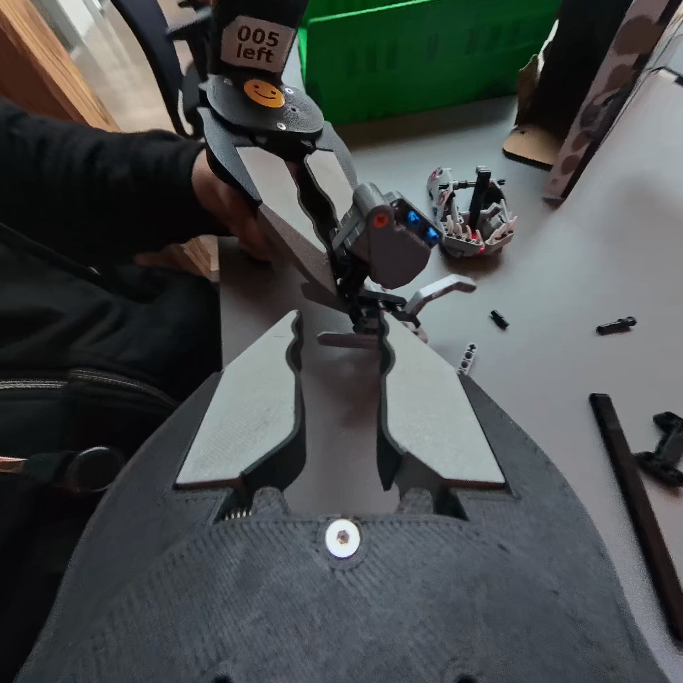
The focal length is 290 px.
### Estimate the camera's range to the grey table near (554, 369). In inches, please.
About 8.0 inches.

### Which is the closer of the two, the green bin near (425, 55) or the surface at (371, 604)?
The surface at (371, 604).

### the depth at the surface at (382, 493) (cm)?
About 17.9 centimetres.

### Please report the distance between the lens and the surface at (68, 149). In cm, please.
About 25.7 centimetres.

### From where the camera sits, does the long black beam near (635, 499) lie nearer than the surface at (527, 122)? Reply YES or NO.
YES.

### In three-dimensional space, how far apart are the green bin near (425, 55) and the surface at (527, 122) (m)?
About 0.143 metres.

